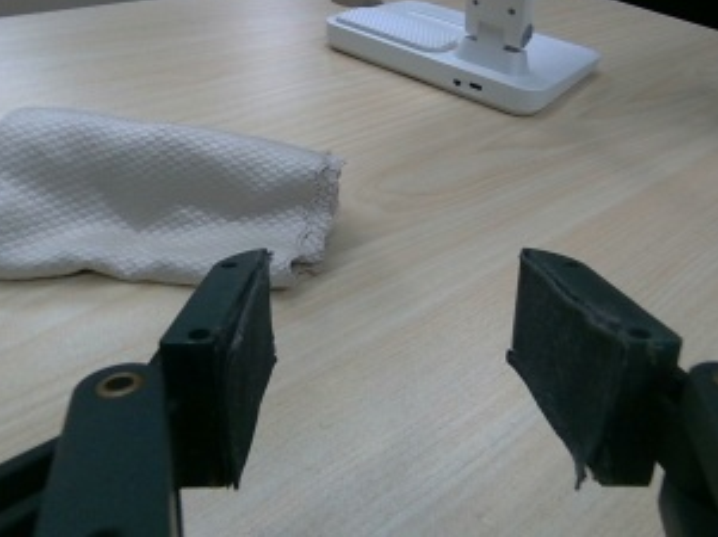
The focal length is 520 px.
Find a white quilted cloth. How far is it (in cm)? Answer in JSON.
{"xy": [120, 196], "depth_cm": 19.6}
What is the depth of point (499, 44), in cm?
31.3
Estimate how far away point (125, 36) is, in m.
0.378
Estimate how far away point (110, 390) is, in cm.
6.8
